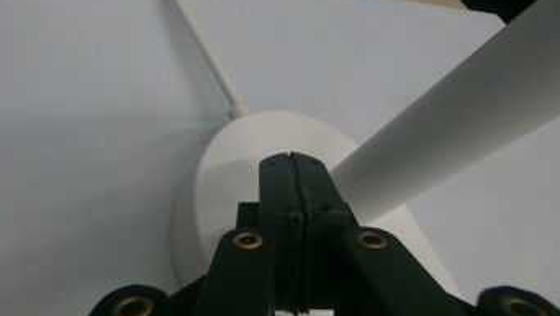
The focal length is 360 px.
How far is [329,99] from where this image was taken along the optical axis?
0.231 m

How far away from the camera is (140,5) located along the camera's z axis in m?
0.189

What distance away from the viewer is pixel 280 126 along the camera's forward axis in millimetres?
150

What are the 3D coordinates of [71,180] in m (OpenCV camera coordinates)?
(-0.076, 0.008, 0.124)

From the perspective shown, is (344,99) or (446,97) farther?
(344,99)

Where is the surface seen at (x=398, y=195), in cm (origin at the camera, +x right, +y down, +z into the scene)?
(3.4, 1.1, 10.5)

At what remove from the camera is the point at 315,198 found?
0.080m

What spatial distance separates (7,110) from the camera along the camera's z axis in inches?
4.90

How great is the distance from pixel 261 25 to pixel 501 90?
0.610 feet

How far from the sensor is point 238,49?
0.693ft

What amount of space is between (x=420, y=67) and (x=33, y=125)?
0.992 feet

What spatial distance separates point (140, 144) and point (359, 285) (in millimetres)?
114

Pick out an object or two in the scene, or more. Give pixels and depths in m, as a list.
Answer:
- thick white stem (483, 79): 0.079 m

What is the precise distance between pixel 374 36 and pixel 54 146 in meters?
0.269

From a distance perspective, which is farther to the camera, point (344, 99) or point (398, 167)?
point (344, 99)

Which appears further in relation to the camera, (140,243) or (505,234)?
(505,234)

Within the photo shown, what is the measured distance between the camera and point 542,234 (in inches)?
10.89

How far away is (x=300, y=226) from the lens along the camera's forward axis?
0.076m
